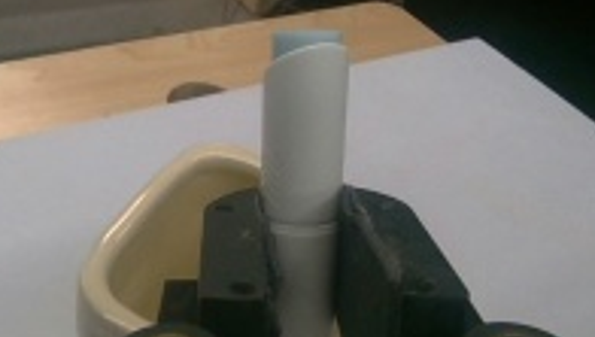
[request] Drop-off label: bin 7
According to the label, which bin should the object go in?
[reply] Bin 7
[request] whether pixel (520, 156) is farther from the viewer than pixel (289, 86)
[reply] Yes.
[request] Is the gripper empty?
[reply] No
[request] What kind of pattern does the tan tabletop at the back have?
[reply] Wood grain
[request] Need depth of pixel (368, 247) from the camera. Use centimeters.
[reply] 9.0
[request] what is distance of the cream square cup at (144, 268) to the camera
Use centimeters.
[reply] 19.8
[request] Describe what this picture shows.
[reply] A dark gripper holds an upright white tube with a slanted top, with a cream-coloured cup behind it on a white sheet on a table.
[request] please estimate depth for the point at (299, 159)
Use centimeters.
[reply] 10.2
